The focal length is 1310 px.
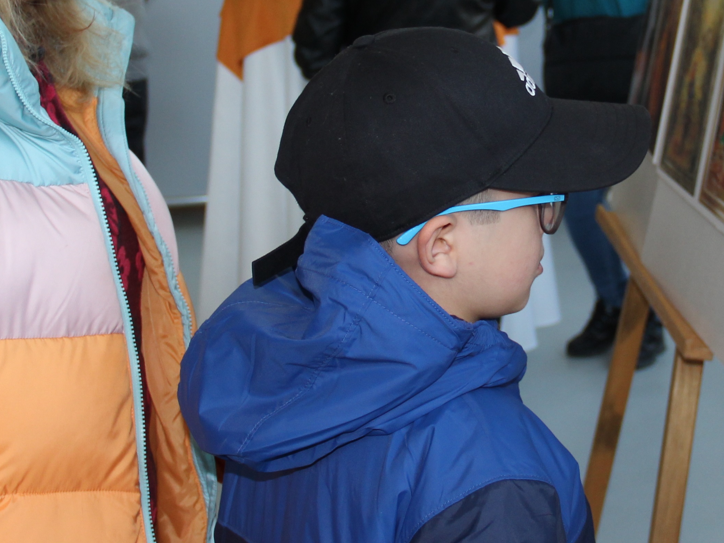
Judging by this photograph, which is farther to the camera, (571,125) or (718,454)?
(718,454)

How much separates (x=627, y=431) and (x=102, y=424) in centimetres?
222

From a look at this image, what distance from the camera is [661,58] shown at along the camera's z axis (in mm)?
1993

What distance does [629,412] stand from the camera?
3.26 m

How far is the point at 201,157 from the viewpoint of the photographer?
17.3 ft

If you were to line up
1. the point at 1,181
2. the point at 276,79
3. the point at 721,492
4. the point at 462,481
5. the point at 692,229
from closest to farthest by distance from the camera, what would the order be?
the point at 462,481
the point at 1,181
the point at 692,229
the point at 721,492
the point at 276,79

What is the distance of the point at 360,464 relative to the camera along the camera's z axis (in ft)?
2.99

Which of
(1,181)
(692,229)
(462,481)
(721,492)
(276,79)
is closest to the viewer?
(462,481)

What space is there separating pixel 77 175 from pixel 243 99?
7.82 feet

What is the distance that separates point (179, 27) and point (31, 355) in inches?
166

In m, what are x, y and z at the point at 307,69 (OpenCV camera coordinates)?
(-0.13, -0.49, 3.16)

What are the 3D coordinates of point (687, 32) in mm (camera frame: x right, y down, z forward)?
(471, -345, 1844)

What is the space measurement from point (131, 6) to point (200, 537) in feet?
10.4

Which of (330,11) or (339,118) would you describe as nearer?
(339,118)

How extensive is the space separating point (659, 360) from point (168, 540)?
8.18 ft

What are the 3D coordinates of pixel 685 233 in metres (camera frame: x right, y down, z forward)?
(0.44, -0.05, 1.77)

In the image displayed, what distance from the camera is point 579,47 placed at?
3.43m

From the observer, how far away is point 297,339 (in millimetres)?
912

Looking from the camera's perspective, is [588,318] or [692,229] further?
[588,318]

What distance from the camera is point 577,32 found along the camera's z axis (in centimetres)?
343

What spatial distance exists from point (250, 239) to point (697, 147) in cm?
178

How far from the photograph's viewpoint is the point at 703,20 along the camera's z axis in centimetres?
177

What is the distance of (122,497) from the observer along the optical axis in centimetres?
117
